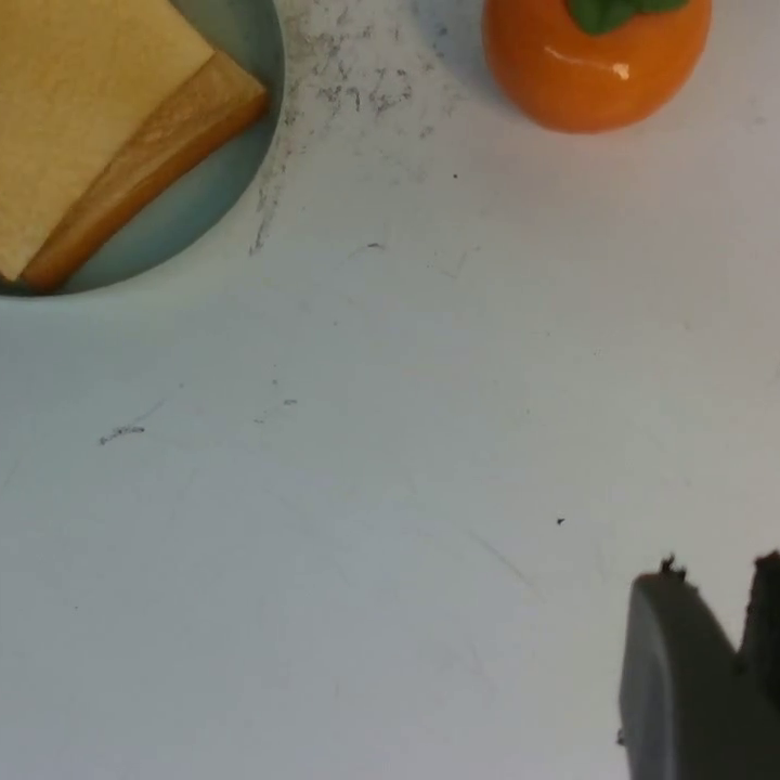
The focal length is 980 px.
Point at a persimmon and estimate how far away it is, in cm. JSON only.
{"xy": [594, 66], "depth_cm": 34.8}
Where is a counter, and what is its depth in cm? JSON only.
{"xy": [313, 489], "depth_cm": 36.1}
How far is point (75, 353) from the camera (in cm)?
37.5
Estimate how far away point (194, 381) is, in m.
0.37
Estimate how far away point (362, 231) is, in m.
0.39
